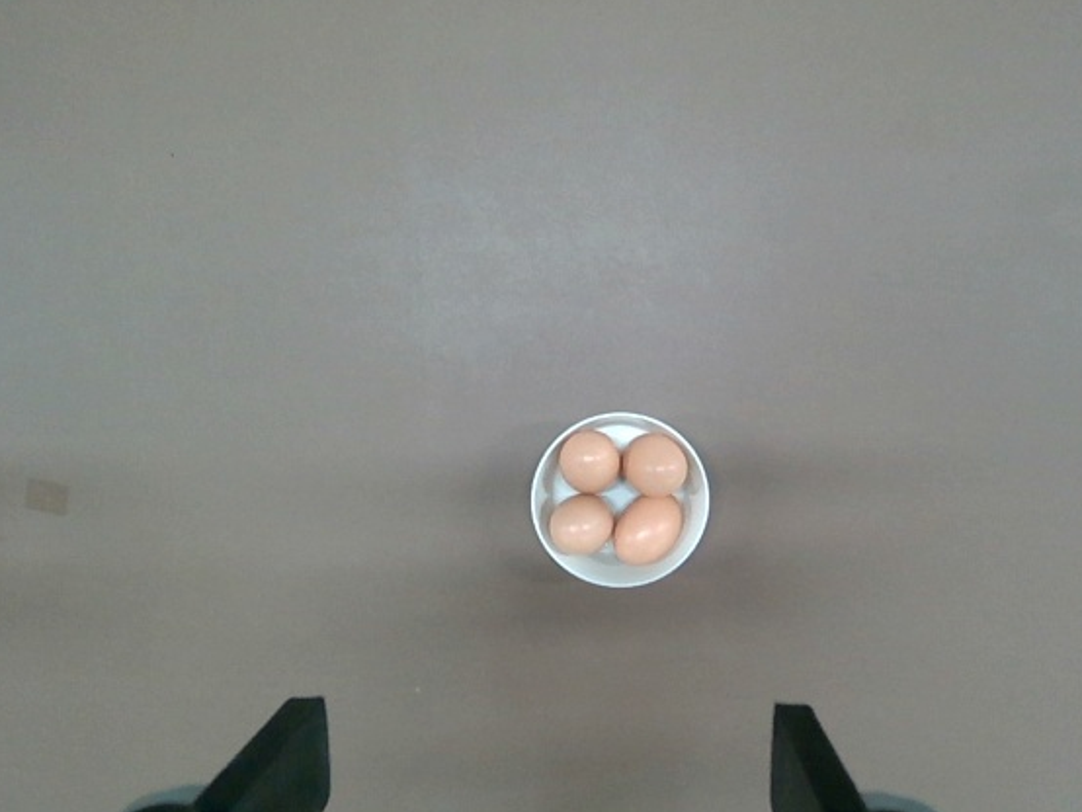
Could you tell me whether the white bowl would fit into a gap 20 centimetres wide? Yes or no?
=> yes
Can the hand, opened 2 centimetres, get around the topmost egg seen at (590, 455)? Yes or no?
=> no
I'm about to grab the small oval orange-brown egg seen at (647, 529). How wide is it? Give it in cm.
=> 4.4
